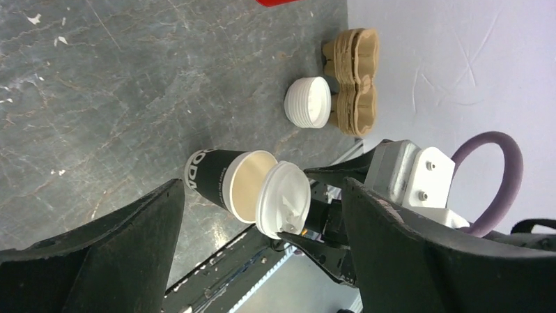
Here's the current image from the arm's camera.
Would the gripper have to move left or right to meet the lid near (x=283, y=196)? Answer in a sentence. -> The lid near (x=283, y=196) lies to the gripper's right.
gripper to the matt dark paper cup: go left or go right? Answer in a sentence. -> The lateral correction needed for the matt dark paper cup is to the left.
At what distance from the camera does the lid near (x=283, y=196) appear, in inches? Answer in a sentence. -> Relative to the camera, the lid near (x=283, y=196) sits at a depth of 12.3 in.
